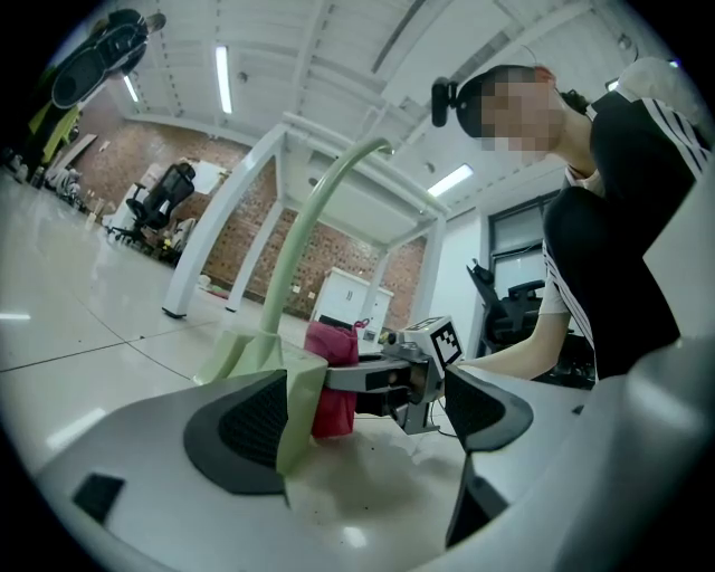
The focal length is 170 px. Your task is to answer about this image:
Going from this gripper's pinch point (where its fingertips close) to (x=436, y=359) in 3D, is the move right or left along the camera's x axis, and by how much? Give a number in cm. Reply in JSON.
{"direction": "right", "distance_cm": 8.6}

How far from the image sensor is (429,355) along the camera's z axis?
7.98 inches

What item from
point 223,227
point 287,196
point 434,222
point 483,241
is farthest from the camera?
point 483,241

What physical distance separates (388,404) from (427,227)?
2.471 feet

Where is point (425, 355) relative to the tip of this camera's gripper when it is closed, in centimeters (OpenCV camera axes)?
(7.1, 3.9, 9.4)

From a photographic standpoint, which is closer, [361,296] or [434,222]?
[434,222]

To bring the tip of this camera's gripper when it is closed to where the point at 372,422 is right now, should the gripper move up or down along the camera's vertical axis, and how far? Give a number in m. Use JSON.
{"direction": "down", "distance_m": 0.233}

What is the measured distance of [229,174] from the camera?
1.772 m

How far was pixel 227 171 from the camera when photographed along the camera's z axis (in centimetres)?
173.0

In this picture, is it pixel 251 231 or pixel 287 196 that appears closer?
pixel 287 196

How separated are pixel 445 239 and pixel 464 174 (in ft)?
4.554

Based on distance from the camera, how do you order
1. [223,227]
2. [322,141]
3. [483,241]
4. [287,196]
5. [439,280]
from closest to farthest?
[322,141]
[287,196]
[223,227]
[483,241]
[439,280]

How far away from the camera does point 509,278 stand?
79.35 inches

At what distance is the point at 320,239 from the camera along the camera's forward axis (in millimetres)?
2659

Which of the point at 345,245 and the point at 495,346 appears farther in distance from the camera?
the point at 345,245

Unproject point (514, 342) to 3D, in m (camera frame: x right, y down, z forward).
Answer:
(0.945, 0.361, 0.826)

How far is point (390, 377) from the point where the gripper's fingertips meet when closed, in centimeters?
8.7

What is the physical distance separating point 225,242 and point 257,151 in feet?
7.787

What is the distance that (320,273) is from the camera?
102.39 inches

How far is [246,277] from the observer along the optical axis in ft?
2.586

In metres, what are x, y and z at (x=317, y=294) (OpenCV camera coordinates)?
(-0.713, 0.141, 2.545)

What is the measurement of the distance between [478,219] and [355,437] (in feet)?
10.886

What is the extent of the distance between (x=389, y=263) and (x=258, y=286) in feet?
7.428

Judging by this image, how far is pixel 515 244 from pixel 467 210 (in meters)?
1.116

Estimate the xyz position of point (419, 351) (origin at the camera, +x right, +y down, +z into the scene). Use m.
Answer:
(0.074, 0.089, 0.212)

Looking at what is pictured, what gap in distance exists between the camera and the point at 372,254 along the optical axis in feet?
9.975

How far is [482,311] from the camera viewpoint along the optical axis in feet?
6.917
